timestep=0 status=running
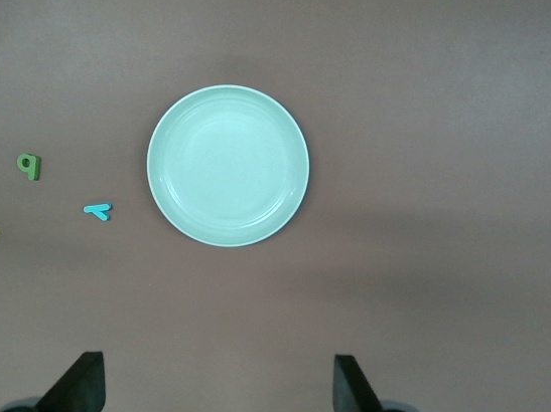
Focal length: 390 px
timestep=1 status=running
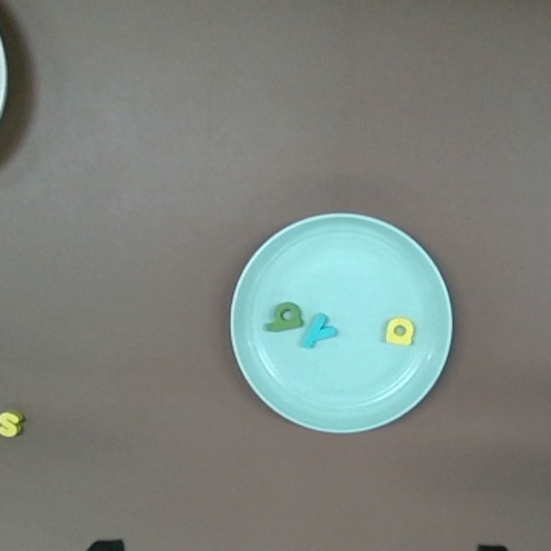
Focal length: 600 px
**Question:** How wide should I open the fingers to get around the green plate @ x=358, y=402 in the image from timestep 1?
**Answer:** Around 0.200 m

